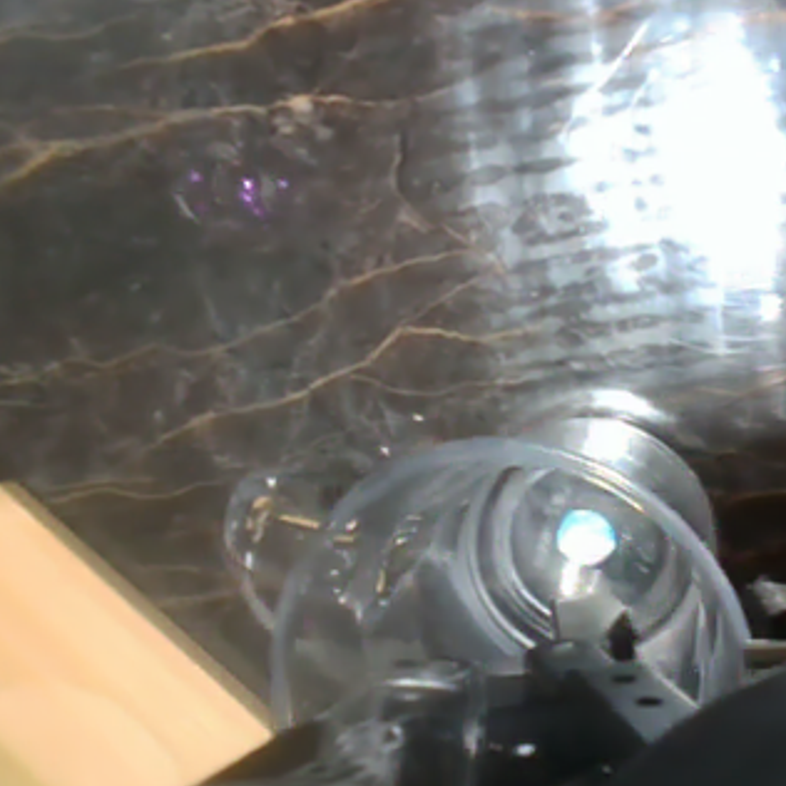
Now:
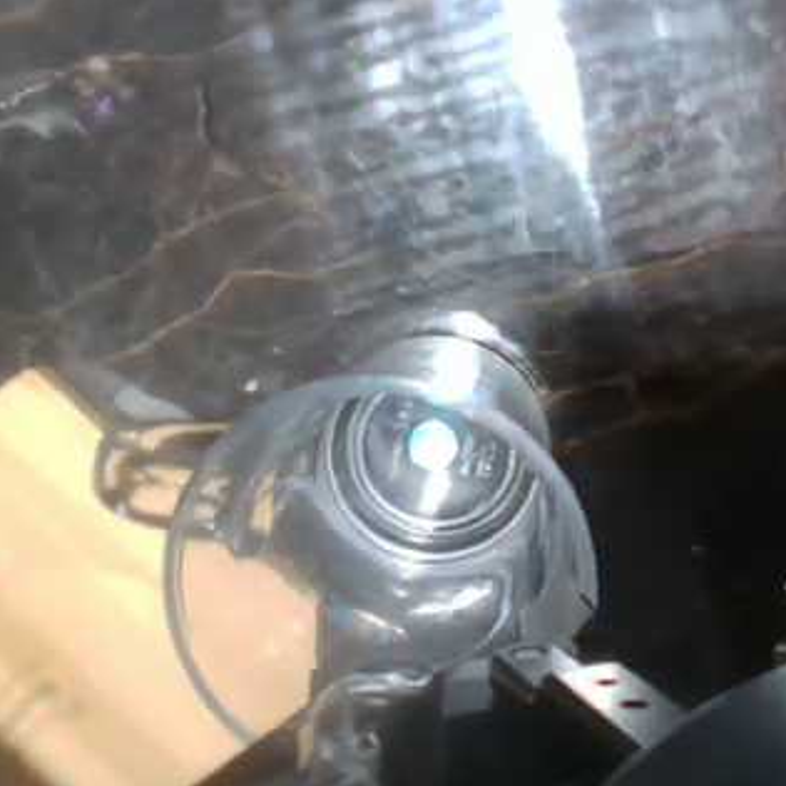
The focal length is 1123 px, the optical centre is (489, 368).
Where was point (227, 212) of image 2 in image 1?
[406, 265]
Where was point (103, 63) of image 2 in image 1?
[306, 103]
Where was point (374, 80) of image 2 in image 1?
[577, 144]
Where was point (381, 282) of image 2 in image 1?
[556, 354]
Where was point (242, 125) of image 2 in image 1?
[435, 178]
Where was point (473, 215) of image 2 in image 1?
[664, 294]
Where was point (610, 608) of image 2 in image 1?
hidden
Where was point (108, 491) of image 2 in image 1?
[240, 535]
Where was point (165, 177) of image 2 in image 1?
[349, 223]
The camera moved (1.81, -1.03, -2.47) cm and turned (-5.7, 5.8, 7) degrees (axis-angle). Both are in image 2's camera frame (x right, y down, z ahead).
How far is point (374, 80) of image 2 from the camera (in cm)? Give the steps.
Match in image 1: (577, 144)
Lens distortion: small
With the camera's turn undone = (577, 144) rotated by (5.7, -5.8, -7) degrees = (429, 23)
Shift in y = 23 - 80 = -57 px
Pixels from centre = 23 - 368 = -345 px
Depth = (focal length * move down - pixels from centre * move ahead) / shift = (1123 * (-1.03) - (-345) * (-2.47)) / (-57) = (-1156.69 - 852.15) / (-57) = -2008.84 / (-57) = 35.2 cm
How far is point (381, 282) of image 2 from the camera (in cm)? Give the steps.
Match in image 1: (556, 354)
Lens distortion: small
With the camera's turn undone = (556, 354) rotated by (5.7, -5.8, -7) degrees = (433, 241)
Shift in x = 433 - 381 = 52 px
Pixels from centre = 433 - 489 = -56 px
Depth = (focal length * move right - pixels from centre * move ahead) / shift = (1123 * 1.81 - (-56) * (-2.47)) / 52 = (2032.63 - 138.32) / 52 = 1894.31 / 52 = 36.4 cm
